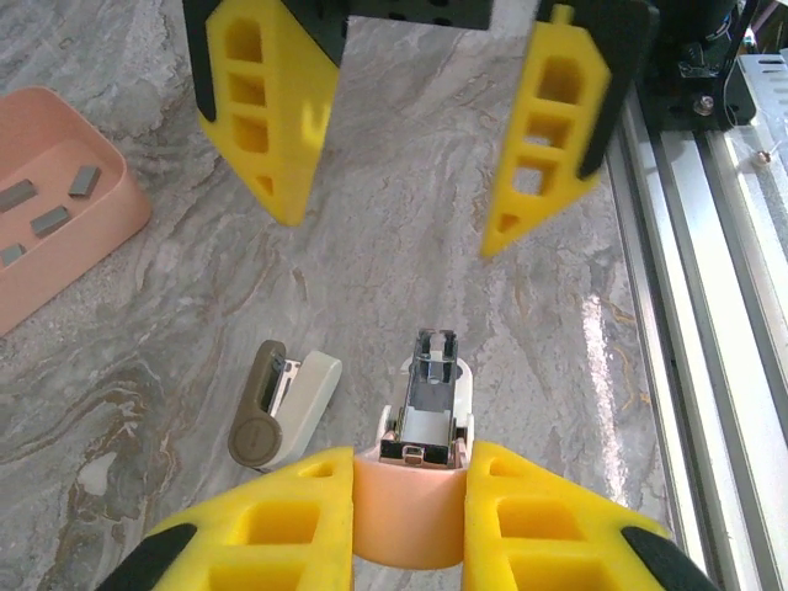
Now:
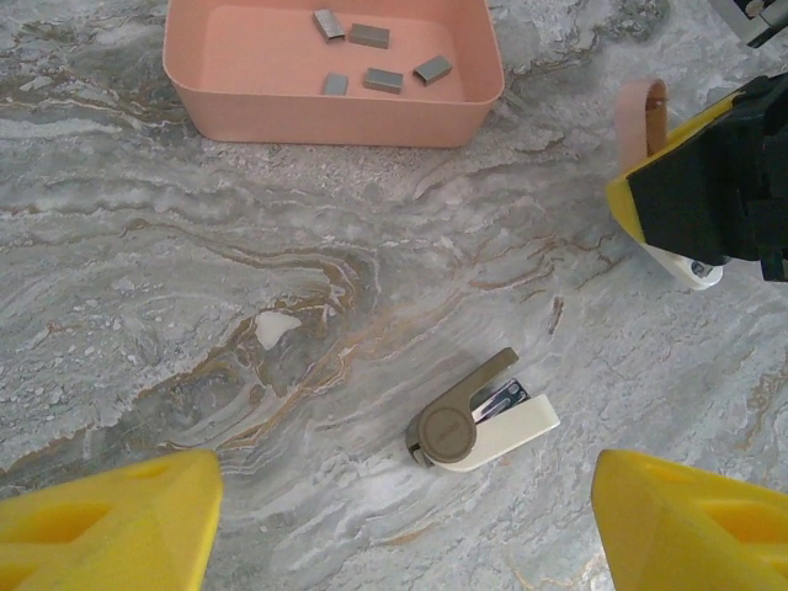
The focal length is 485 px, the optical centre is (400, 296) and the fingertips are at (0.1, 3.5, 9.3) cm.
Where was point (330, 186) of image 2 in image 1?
[67, 335]
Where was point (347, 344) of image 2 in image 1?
[161, 436]
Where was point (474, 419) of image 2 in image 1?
[272, 412]
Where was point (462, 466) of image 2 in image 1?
[284, 451]
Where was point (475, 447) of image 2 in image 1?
[283, 431]
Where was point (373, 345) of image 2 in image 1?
[181, 420]
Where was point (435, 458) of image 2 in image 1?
[257, 465]
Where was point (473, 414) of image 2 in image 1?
[271, 409]
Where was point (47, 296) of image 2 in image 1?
out of view
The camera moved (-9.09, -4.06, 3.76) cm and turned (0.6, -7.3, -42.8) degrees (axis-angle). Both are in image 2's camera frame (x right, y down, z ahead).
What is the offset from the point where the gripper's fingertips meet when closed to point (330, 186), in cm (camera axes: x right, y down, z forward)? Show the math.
Same point in image 1: (67, 335)
Lens distortion: small
With the camera's turn undone = (67, 335) rotated by (-0.6, 7.3, 42.8) degrees = (201, 138)
Parallax in x = 201 - 330 = -129 px
Pixels from centre = 201 - 400 = -199 px
Depth = (focal length * move right - pixels from centre * move ahead) / parallax = (485 * (-9.09) - (-199) * 3.76) / (-129) = (-4408.65 - (-748.24)) / (-129) = -3660.41 / (-129) = 28.4 cm
Right of the camera = (x - centre x) * depth / focal length = (330 - 400) * 28.4 / 485 = -4.1 cm
Down from the camera = (y - centre y) * depth / focal length = (186 - 296) * 28.4 / 485 = -6.4 cm
Offset = (right, down, depth) - fingertips = (-4.1, -6.4, 28.4) - (0.1, 3.5, 9.3) = (-4.2, -9.9, 19.1) cm
Is that point where the fingertips would close? no
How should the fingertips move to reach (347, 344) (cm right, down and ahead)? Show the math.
Same point in image 1: (161, 436)
Lens distortion: small
With the camera's turn undone = (161, 436) rotated by (-0.6, 7.3, 42.8) degrees = (198, 265)
Parallax in x = 198 - 347 = -149 px
Pixels from centre = 198 - 400 = -202 px
Depth = (focal length * move right - pixels from centre * move ahead) / parallax = (485 * (-9.09) - (-202) * 3.76) / (-149) = (-4408.65 - (-759.52)) / (-149) = -3649.13 / (-149) = 24.5 cm
Right of the camera = (x - centre x) * depth / focal length = (347 - 400) * 24.5 / 485 = -2.7 cm
Down from the camera = (y - centre y) * depth / focal length = (344 - 296) * 24.5 / 485 = 2.4 cm
Offset = (right, down, depth) - fingertips = (-2.7, 2.4, 24.5) - (0.1, 3.5, 9.3) = (-2.8, -1.1, 15.2) cm
Is that point where the fingertips would close? no
